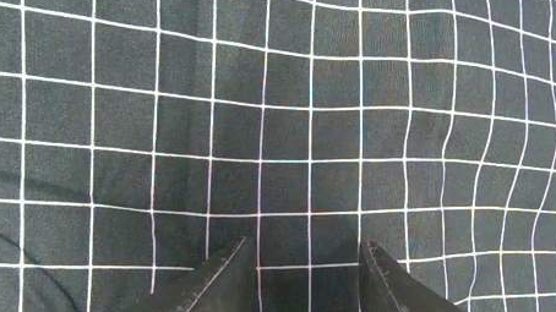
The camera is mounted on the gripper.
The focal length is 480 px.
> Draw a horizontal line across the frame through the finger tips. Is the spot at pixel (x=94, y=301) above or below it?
below
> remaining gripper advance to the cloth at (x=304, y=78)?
around 4.2 cm
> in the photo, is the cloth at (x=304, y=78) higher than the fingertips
yes
